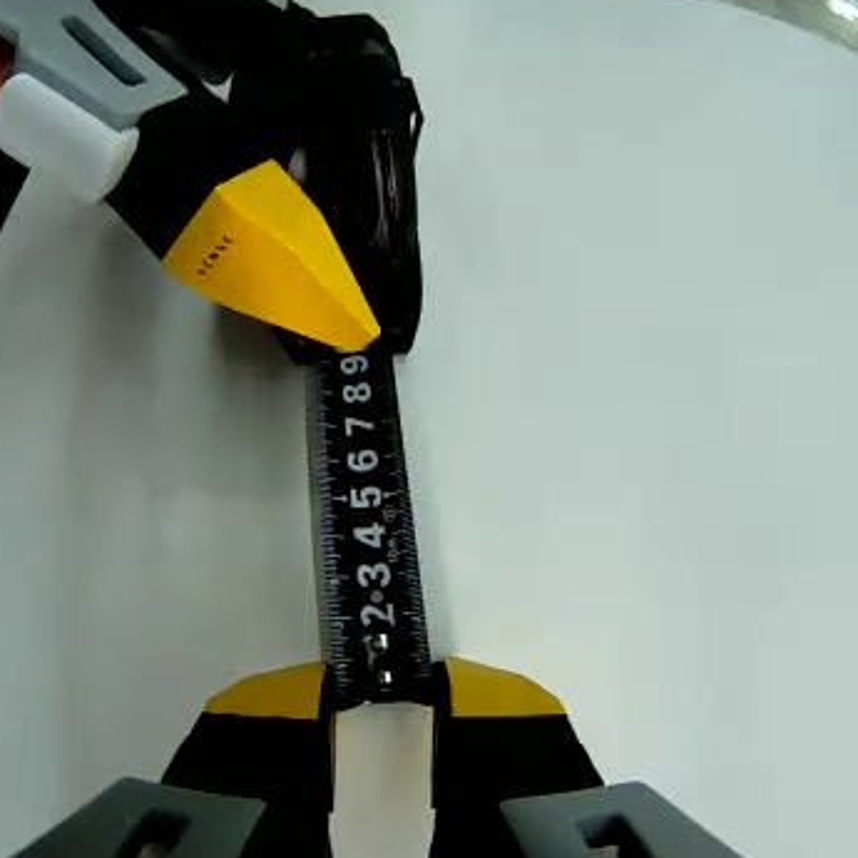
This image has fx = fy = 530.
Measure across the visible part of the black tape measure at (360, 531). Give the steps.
Physical size ≈ 2.3 cm
Edge pixels: (317, 536), (413, 525)
Size in the image = √((413 - 317)² + (536 - 525)²) = 97 px
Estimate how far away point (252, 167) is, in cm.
11.0
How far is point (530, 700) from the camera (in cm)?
8.2
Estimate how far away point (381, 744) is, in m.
0.117
